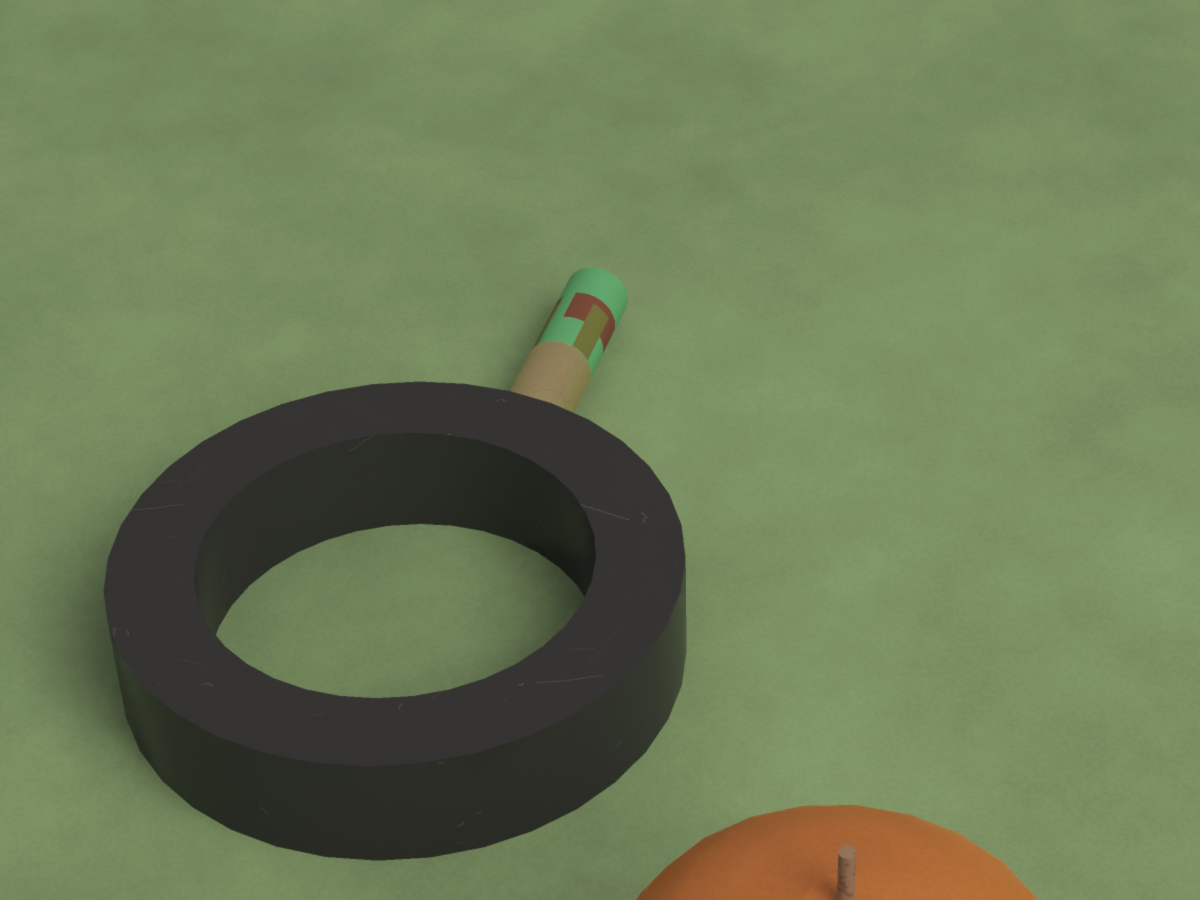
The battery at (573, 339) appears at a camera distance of 582 millimetres.
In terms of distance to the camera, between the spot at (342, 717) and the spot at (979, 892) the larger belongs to the spot at (342, 717).
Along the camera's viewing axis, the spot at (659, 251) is 631 millimetres out.
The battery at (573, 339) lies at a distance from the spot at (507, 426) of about 46 millimetres.
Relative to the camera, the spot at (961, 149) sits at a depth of 661 millimetres.
